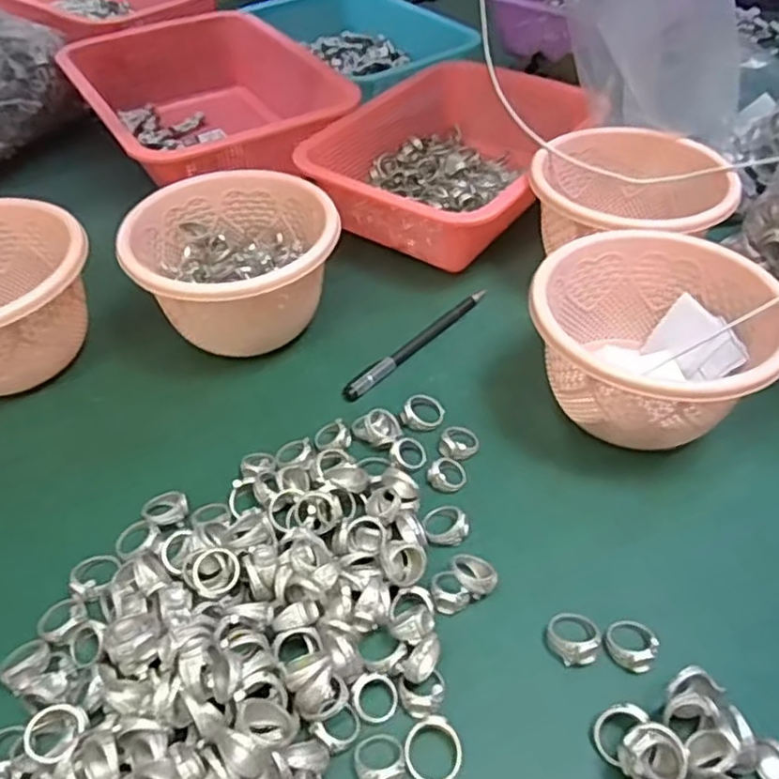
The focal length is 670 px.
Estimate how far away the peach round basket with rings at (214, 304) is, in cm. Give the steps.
Opposite edges: (114, 244), (338, 243)
Real span parallel to the image plane ≈ 16.6 cm
Span in pixels = √((338 − 114)² + (244 − 243)²) = 224 px
Distance = focal length × real span / span in pixels = 670 × 16.6 / 224 = 49.7 cm
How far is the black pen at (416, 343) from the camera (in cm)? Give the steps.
Opposite edges: (344, 397), (484, 290)
Real span parallel to the image plane ≈ 13.1 cm
Span in pixels = √((484 − 344)² + (397 − 290)²) = 176 px
Distance = focal length × real span / span in pixels = 670 × 13.1 / 176 = 49.9 cm
